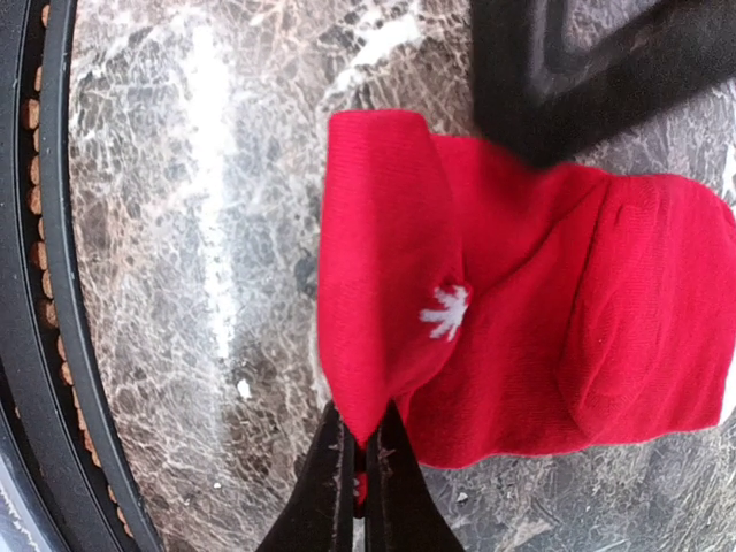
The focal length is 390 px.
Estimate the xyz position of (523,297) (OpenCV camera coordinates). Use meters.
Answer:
(0.038, 0.005, 0.084)

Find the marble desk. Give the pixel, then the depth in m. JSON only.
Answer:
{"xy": [207, 230], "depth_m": 0.085}

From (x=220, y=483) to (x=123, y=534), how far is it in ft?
0.18

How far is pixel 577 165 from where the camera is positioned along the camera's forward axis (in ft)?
0.27

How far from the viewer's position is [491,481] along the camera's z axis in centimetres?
10.2

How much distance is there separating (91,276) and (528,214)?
0.11m

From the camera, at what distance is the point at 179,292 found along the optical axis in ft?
0.28

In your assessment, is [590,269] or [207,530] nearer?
[590,269]

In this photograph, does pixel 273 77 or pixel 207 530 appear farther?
pixel 207 530

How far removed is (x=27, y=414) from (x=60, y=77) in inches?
3.99

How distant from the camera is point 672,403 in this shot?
94mm

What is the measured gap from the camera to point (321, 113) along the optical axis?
8.2 cm

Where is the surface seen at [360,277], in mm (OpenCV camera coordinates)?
(1, 0, 67)

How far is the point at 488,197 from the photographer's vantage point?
3.22 inches

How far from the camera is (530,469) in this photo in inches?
4.03

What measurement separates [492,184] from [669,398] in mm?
92

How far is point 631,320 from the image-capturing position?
0.256 feet

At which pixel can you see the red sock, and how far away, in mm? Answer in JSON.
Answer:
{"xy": [519, 323], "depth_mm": 86}
